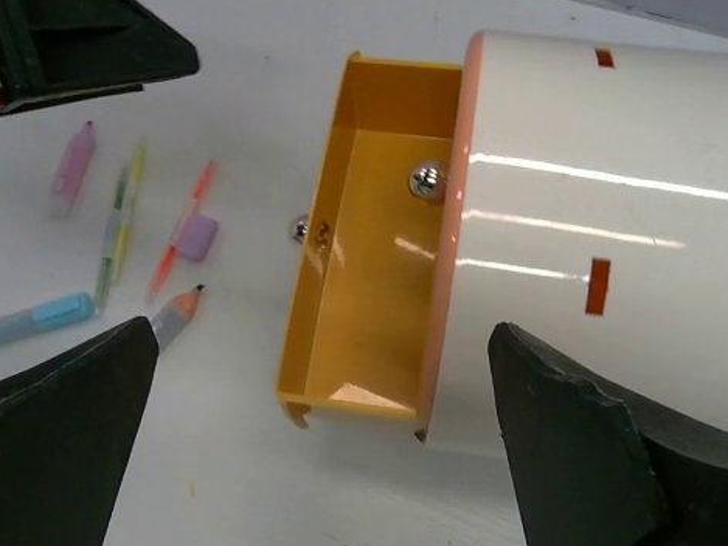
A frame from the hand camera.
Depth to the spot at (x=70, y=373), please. Approximately 0.104 meters.
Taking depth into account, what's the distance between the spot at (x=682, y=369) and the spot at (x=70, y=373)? I get 0.223 meters.
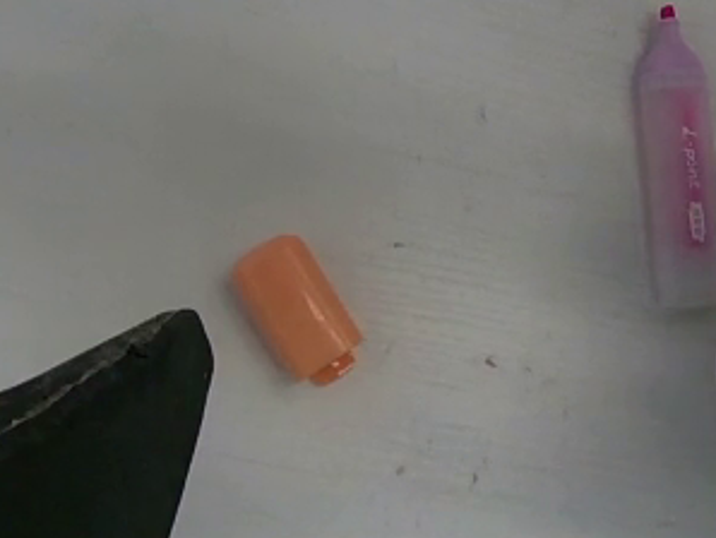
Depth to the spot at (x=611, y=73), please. Approximately 0.312 meters.
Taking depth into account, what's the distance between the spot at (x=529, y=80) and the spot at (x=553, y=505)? I get 0.139 meters.
